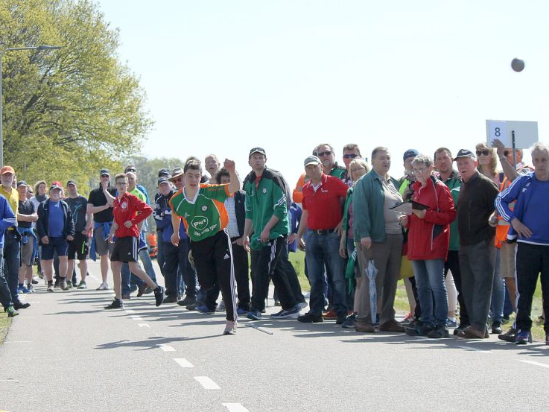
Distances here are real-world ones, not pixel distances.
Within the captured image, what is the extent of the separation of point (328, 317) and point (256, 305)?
105cm

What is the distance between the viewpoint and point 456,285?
493 inches

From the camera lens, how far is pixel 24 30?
43426 millimetres

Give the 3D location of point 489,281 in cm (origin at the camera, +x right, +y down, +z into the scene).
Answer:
(243, 86, 1176)

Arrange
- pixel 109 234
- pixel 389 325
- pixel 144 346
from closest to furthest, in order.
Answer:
pixel 144 346 < pixel 389 325 < pixel 109 234

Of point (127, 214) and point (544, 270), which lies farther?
point (127, 214)

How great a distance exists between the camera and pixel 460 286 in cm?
1233

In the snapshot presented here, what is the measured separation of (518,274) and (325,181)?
11.2 feet

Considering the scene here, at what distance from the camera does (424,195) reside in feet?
39.9

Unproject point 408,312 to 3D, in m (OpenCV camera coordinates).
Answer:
(2.04, 1.62, 15.83)

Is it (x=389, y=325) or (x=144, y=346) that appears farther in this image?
(x=389, y=325)

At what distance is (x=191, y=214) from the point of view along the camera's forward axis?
12499mm

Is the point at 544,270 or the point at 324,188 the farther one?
the point at 324,188

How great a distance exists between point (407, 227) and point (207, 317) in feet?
11.6

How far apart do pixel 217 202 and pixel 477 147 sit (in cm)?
348

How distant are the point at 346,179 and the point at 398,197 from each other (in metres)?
1.90

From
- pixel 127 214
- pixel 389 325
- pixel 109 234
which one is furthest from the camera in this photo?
pixel 109 234

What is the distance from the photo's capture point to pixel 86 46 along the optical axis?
153 ft

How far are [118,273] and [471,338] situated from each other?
21.3 feet

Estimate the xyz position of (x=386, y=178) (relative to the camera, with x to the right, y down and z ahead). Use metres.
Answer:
(1.42, -0.35, 13.18)

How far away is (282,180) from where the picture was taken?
48.2ft

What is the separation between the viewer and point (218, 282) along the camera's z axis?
12329 mm

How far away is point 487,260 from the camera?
466 inches
